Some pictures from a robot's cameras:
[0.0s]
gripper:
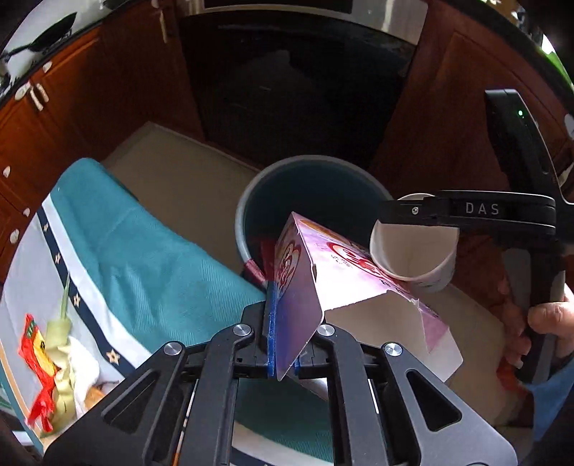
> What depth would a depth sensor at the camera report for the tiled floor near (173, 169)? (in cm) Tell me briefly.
Approximately 85.8 cm.
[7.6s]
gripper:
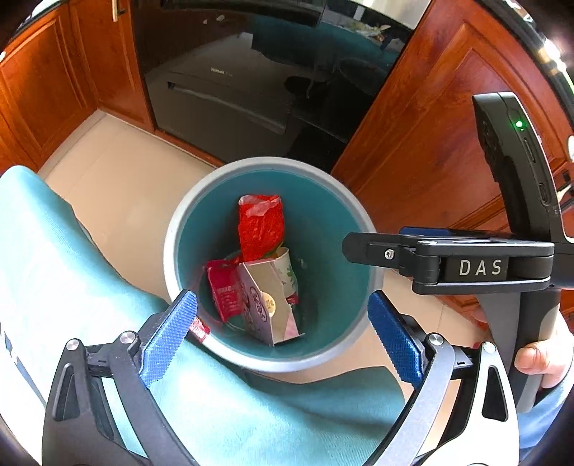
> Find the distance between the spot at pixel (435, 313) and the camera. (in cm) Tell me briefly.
64.1 cm or so.
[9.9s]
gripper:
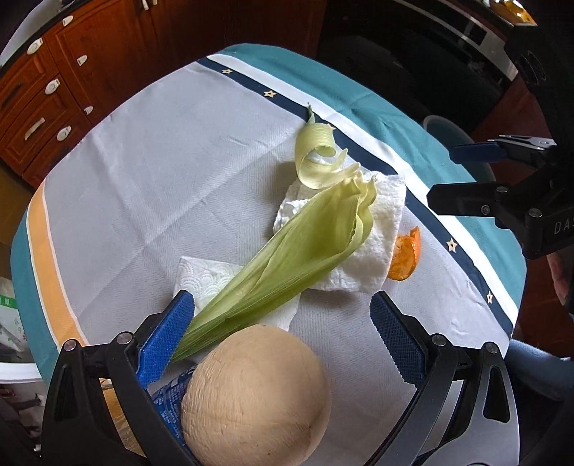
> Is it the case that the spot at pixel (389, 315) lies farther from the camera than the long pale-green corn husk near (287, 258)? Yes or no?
no
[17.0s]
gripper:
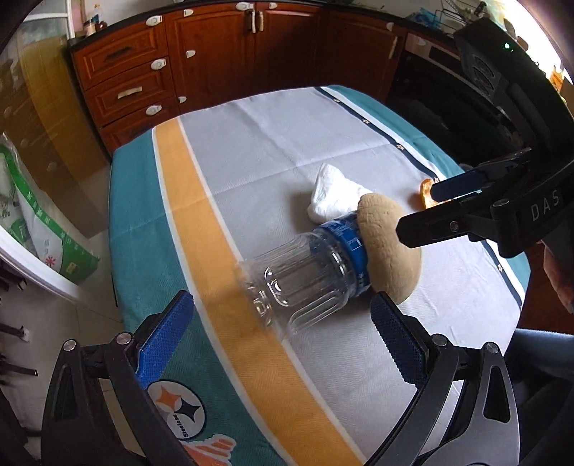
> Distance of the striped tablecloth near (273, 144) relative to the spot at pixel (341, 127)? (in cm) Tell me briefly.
That's roughly 13.6 cm.
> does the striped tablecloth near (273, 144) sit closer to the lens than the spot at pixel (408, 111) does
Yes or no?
yes
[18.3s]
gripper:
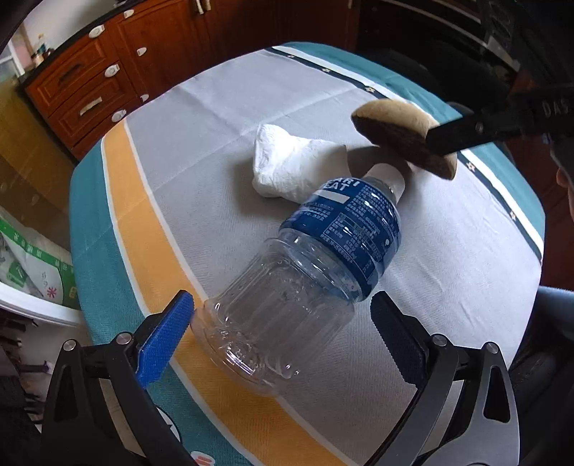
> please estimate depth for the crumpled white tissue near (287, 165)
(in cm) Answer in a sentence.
The camera is 17.2 cm from the crumpled white tissue near (287, 165).
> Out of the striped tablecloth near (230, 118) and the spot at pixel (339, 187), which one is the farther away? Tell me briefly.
Looks like the striped tablecloth near (230, 118).
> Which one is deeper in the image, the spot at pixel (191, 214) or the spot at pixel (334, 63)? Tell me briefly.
My answer is the spot at pixel (334, 63).
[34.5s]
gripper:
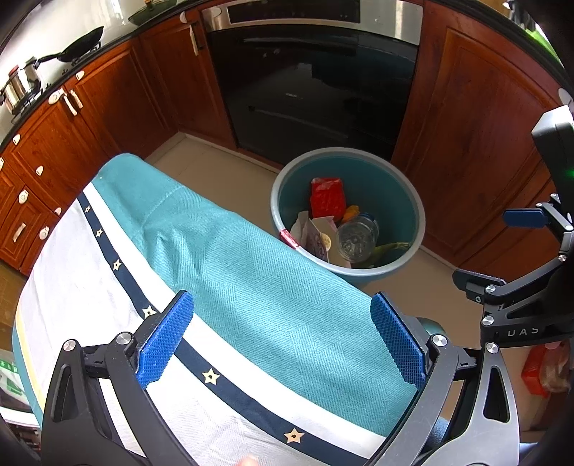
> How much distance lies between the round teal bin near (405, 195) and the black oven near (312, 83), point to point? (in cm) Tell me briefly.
34.7 cm or so.
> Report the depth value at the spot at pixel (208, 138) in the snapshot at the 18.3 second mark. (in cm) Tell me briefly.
22.5 cm from the camera.
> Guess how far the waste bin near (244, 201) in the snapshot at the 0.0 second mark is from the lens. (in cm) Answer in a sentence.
The camera is 27.9 cm from the waste bin near (244, 201) in the snapshot at the 0.0 second mark.
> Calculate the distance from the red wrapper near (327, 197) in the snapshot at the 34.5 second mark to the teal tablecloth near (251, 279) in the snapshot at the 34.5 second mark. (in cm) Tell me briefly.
About 25.2 cm apart.
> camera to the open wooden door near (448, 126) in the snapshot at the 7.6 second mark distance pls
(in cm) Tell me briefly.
It's about 22.7 cm away.
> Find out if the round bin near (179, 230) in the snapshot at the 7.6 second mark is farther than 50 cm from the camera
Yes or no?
no
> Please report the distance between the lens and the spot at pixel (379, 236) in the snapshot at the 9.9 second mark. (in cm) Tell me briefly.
Approximately 14.0 cm.
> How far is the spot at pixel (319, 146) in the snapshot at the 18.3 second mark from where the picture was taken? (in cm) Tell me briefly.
The depth is 18.8 cm.
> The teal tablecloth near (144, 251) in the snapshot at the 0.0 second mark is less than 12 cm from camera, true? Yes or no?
no
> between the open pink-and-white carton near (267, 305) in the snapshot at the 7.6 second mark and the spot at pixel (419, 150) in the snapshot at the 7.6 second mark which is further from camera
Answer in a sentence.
The spot at pixel (419, 150) in the snapshot at the 7.6 second mark is the farther one.
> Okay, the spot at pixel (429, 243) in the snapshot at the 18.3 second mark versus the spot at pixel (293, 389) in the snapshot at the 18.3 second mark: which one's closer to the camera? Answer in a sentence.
The spot at pixel (293, 389) in the snapshot at the 18.3 second mark is nearer.
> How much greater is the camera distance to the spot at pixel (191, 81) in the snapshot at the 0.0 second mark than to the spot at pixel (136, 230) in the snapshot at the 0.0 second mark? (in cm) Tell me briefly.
I'd say 34.4 cm.
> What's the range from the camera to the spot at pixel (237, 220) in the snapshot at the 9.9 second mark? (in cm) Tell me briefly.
About 17.2 cm.
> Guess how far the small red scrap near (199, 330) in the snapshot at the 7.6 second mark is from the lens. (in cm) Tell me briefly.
Around 16.7 cm.
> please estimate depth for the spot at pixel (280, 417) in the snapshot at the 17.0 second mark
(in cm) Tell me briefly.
Maybe 13.1 cm.
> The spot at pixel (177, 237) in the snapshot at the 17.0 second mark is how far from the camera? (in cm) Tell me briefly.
21.4 cm from the camera.
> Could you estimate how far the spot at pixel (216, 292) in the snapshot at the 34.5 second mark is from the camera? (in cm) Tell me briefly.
I'd say 19.8 cm.
